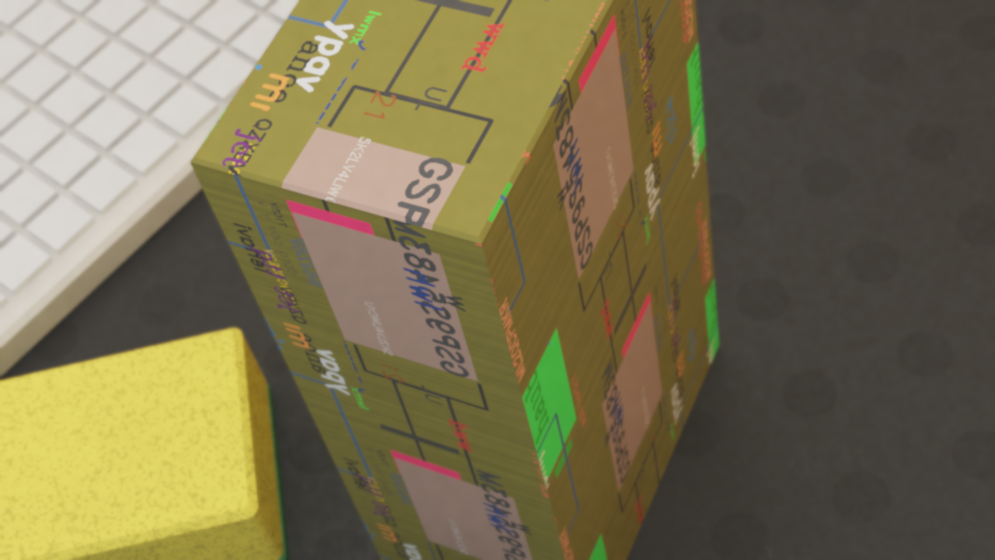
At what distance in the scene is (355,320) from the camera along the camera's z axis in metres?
0.33

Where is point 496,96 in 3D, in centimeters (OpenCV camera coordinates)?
(0.0, -3.4, 29.7)

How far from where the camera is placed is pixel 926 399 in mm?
453

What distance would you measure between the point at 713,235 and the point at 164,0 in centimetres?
21.8

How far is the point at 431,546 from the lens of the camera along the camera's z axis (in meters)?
0.41

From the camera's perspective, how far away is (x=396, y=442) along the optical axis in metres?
0.37

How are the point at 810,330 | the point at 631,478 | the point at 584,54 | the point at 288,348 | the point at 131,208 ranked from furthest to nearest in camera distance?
the point at 131,208
the point at 810,330
the point at 631,478
the point at 288,348
the point at 584,54

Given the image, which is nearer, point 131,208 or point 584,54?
point 584,54

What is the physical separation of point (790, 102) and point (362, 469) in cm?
21.2

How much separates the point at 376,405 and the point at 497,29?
94 millimetres

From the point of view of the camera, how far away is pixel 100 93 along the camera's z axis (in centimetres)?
54.9

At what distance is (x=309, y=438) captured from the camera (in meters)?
0.48

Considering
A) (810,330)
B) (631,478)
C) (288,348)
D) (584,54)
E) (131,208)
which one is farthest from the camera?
(131,208)

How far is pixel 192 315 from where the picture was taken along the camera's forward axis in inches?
20.06

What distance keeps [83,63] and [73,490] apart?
7.31 inches

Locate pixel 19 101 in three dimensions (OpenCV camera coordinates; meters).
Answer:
(-0.165, -0.062, 0.553)

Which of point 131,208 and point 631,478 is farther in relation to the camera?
point 131,208

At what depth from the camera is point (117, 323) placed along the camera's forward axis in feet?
1.68

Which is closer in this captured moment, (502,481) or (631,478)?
(502,481)

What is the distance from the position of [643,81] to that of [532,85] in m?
0.05

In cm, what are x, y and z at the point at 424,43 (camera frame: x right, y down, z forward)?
(-1.4, -4.5, 30.7)

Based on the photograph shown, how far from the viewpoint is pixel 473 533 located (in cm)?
39.4

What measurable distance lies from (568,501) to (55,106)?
269 mm
